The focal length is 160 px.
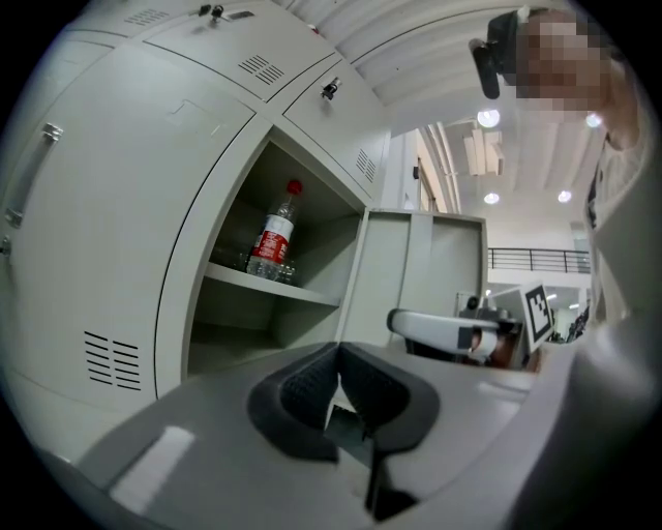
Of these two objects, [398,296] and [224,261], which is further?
[224,261]

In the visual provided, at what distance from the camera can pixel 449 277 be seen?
0.813 ft

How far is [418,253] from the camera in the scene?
0.893 feet

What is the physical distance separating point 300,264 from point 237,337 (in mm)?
332

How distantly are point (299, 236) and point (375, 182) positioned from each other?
13.77 inches

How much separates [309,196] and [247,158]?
0.216 metres

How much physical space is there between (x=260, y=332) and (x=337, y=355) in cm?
57.1

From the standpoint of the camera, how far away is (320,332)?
395mm

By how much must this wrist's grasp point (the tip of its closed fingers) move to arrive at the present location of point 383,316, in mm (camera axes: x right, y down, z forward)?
(86, 43, 166)

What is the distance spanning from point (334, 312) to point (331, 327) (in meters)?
0.040

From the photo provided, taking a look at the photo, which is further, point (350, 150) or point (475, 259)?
point (350, 150)

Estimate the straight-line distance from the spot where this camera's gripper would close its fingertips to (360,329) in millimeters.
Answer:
197

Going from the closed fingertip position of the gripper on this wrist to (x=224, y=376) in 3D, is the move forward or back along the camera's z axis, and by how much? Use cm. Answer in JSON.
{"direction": "back", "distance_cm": 5.6}

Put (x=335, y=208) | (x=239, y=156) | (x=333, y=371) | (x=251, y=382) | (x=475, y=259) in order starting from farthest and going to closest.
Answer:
(x=335, y=208) → (x=475, y=259) → (x=239, y=156) → (x=333, y=371) → (x=251, y=382)

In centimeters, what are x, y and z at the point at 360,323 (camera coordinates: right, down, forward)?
(5.3, 11.5, 29.0)

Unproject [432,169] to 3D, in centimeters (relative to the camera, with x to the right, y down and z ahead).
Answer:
(264.3, -252.5, 334.6)

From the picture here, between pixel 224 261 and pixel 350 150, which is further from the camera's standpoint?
pixel 224 261

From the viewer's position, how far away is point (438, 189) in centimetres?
391.2

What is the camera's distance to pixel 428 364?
63 mm

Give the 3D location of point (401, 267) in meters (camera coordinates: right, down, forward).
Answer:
(0.132, 0.006, 0.284)

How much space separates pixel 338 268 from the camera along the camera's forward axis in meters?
0.416

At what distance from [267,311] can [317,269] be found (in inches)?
11.85

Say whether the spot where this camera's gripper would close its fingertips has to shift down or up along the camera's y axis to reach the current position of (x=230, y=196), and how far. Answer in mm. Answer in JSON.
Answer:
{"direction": "up", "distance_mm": 135}

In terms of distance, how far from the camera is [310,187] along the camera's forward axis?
33.3cm

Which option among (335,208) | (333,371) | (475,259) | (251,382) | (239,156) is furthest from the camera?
(335,208)

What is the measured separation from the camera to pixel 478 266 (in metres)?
0.228

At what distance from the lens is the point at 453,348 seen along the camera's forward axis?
0.325 ft
